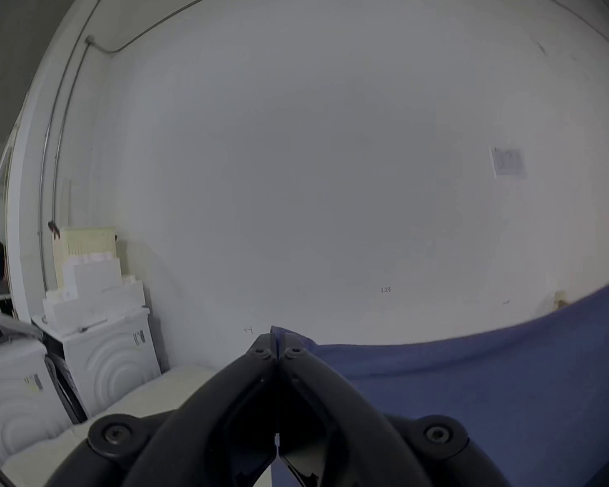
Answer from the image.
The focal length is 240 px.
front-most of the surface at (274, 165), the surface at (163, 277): the surface at (274, 165)
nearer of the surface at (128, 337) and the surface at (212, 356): the surface at (128, 337)
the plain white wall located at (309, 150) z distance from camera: 100.7 cm
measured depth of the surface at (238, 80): 106.4 cm
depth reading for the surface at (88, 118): 126.2 cm
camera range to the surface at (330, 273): 101.8 cm
